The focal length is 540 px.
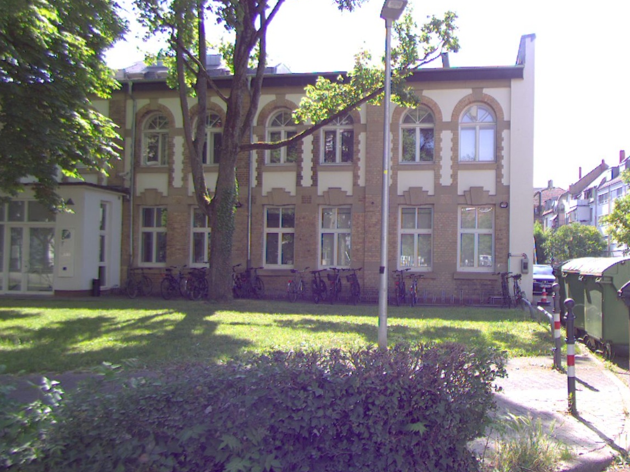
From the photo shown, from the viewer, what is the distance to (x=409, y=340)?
25.6ft

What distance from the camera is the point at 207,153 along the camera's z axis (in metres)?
21.5

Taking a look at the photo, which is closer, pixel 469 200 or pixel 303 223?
pixel 469 200

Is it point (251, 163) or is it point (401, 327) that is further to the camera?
point (251, 163)

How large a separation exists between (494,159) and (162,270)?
38.2ft

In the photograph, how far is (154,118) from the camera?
21974mm

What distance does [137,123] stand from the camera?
22.0m

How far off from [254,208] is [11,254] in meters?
10.0

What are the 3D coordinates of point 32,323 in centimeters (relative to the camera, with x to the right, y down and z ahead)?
(-469, 143, 992)

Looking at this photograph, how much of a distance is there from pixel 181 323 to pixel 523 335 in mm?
5858

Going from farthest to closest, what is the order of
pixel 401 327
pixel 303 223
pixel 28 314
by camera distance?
pixel 303 223
pixel 28 314
pixel 401 327

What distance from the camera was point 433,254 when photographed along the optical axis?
60.3 feet

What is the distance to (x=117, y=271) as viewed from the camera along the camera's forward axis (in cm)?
2169

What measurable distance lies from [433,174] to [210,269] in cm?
839

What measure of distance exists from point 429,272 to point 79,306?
34.8 feet

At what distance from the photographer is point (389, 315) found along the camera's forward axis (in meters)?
10.8

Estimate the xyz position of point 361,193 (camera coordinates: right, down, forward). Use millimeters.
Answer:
(1680, -1436, 19219)

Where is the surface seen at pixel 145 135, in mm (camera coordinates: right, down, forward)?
(-6885, -4017, 23932)

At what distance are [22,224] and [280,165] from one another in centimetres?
917

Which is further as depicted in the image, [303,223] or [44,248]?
[44,248]

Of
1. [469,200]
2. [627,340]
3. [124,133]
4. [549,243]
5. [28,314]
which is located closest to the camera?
[627,340]

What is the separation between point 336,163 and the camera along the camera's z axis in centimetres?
1952

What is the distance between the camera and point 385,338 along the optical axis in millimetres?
7984
